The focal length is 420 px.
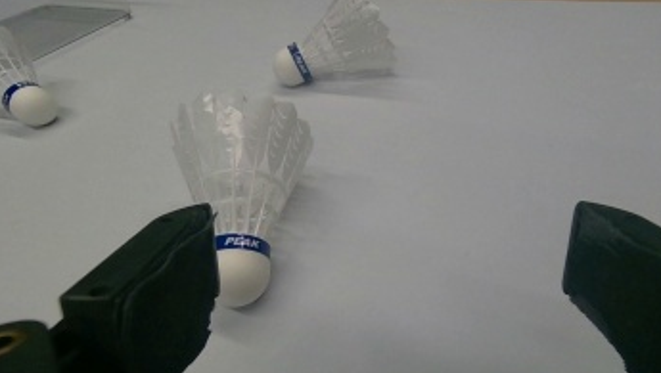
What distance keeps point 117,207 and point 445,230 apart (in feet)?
0.538

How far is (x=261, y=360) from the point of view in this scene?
146 mm

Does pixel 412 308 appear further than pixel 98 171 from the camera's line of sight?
No

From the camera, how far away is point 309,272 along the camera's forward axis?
17.2 centimetres

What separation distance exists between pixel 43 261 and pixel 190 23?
0.299 metres

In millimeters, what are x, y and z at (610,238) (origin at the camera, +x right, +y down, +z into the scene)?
(54, 10, 76)

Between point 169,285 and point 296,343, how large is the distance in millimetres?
90

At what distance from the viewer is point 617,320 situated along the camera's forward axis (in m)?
0.074

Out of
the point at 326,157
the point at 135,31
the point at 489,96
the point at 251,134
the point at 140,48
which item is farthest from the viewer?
the point at 135,31

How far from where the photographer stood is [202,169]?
0.166 metres

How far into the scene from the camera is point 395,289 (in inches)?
6.32

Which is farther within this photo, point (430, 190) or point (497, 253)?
point (430, 190)

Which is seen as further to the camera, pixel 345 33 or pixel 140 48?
pixel 140 48

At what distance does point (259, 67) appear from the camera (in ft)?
1.072

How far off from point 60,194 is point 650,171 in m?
0.305

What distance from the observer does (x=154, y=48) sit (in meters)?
0.382

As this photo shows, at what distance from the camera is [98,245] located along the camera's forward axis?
199mm

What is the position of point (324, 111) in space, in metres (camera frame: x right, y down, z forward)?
(-0.003, -0.047, 0.267)

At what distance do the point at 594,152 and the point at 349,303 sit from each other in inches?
5.98

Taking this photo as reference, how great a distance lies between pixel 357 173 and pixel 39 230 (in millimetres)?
160

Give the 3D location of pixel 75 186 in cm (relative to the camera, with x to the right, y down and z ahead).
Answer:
(-14.0, 0.0, 23.7)

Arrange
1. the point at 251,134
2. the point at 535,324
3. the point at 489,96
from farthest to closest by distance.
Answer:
the point at 489,96
the point at 251,134
the point at 535,324

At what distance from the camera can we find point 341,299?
16.1 cm
